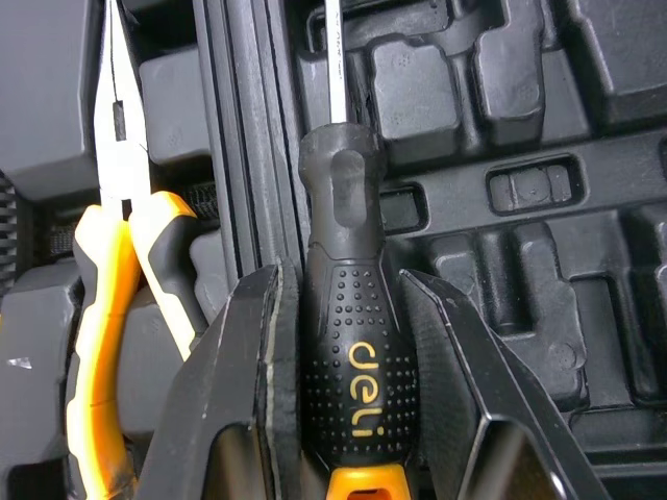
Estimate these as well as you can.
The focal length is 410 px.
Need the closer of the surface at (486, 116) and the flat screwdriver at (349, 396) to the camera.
The flat screwdriver at (349, 396)
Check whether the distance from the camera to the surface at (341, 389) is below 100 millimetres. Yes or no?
Yes
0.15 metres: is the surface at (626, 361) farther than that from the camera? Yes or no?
No
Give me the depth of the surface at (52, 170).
13.4 centimetres
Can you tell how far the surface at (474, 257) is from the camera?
10.8 centimetres
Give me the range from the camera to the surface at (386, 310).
8.1 centimetres
